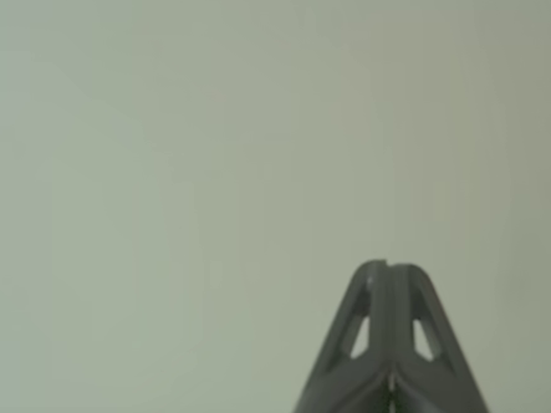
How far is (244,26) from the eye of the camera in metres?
0.599

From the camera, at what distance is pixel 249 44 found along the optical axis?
60.5 cm

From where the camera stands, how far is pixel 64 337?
77.0cm

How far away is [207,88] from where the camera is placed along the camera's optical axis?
2.055ft

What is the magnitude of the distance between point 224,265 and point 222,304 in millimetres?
55

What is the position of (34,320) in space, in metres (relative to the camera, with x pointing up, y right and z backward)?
(-0.136, -0.280, -0.758)

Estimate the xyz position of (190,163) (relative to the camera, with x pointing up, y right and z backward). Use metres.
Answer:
(0.044, -0.086, -0.663)

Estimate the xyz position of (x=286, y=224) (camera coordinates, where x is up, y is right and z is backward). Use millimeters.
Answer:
(-21, 14, -691)

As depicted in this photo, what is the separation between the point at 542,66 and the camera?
0.596m

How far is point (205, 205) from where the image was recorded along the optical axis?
0.684 metres

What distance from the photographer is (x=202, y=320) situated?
0.754 meters

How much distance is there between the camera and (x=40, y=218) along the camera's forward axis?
69.6cm

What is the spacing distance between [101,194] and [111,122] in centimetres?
8.3

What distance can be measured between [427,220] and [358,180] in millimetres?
95

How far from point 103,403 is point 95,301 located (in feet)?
0.538

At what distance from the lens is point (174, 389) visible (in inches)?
31.75

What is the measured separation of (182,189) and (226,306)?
0.160m
